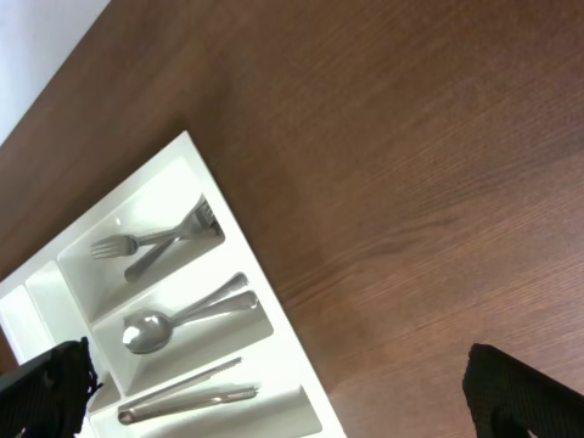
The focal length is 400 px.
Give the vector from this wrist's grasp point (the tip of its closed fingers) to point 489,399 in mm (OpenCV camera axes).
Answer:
(47, 4, -9)

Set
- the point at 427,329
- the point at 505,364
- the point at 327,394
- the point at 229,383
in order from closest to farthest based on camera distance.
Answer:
1. the point at 505,364
2. the point at 427,329
3. the point at 327,394
4. the point at 229,383

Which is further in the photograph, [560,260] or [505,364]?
[560,260]

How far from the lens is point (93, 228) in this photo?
1.496 ft

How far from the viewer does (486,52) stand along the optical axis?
12.85 inches

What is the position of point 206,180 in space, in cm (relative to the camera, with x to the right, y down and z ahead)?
(-8.4, -3.7, 38.1)

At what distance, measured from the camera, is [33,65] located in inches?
19.04

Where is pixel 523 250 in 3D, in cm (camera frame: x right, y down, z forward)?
(19.3, 2.6, 33.5)

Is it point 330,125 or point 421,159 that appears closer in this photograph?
point 421,159

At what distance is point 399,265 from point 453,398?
0.436 ft

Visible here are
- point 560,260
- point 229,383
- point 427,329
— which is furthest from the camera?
point 229,383

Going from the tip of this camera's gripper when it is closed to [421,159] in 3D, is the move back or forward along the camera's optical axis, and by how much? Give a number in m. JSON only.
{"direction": "forward", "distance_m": 0.261}

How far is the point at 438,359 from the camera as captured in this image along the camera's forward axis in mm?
373

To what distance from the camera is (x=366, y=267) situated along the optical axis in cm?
38.8

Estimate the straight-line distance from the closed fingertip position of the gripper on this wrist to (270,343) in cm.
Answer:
30.6

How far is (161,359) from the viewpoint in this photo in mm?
485

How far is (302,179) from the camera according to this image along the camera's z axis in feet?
1.315

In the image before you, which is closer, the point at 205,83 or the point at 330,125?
the point at 330,125

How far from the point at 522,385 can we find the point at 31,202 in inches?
25.89

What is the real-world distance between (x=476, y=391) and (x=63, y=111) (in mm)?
582

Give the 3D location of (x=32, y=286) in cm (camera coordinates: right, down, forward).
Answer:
(-35.5, 9.2, 52.1)

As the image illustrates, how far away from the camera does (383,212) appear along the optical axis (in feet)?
1.229

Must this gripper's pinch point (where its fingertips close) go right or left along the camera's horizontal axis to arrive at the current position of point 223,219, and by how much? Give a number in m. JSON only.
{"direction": "left", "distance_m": 0.062}

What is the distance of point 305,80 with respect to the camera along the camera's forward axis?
0.386 meters

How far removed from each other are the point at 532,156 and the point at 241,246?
0.259m

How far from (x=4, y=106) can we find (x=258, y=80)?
375 mm

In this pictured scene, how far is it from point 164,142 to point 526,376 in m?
0.447
